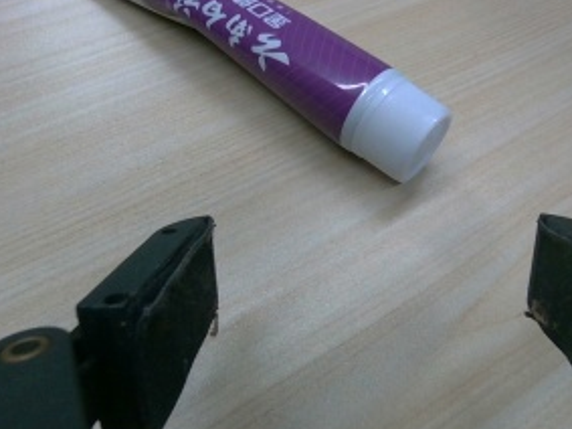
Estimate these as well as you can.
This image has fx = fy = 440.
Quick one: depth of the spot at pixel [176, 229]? 91 mm
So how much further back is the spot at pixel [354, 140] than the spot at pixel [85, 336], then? 67 mm
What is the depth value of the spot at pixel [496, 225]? 135 mm
